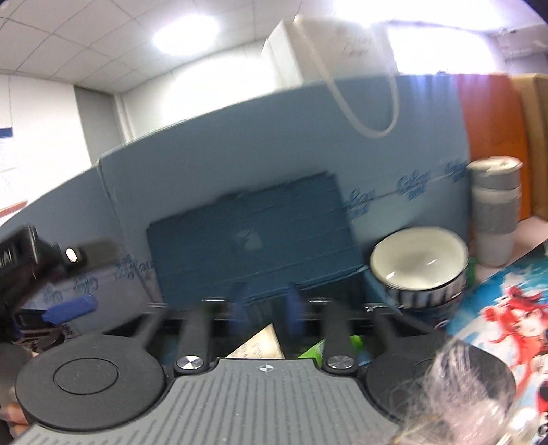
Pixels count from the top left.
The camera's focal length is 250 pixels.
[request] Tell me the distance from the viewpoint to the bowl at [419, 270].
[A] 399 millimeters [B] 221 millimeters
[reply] B
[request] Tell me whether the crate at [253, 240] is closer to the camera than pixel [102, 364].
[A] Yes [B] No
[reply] B
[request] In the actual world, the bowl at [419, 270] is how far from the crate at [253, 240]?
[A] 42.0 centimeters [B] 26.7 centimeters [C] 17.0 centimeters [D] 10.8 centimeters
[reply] C
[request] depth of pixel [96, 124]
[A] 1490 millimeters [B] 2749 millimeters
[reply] B
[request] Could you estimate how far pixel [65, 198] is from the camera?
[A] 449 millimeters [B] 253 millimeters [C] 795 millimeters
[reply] B
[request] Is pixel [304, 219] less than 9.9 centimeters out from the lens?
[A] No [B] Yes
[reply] A
